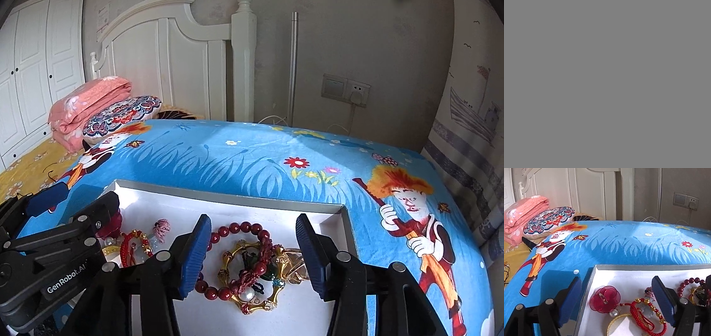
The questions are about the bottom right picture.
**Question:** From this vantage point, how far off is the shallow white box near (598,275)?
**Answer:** 20.6 cm.

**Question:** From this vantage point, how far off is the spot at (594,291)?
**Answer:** 18.1 cm.

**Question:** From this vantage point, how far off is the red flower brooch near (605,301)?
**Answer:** 16.0 cm.

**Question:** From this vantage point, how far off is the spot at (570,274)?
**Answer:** 23.8 cm.

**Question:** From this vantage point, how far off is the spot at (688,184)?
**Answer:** 48.4 cm.

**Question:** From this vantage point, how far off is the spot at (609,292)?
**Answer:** 17.0 cm.

